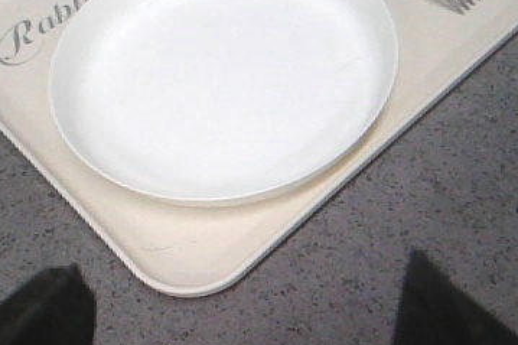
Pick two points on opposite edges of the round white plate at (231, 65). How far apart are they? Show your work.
Real size ≈ 18.0 cm
Opposite edges: (51, 89), (395, 55)
Size in the image = √((395 − 51)² + (89 − 55)²) = 346 px
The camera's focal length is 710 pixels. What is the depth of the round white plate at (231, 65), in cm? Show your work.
Depth = focal length × real size / size in the image = 710 × 18.0 / 346 = 36.9 cm
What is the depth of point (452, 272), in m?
0.308
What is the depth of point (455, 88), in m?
0.365
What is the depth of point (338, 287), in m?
0.310
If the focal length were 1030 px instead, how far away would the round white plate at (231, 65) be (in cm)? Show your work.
Depth = focal length × real size / size in the image = 1030 × 18.0 / 346 = 53.6 cm
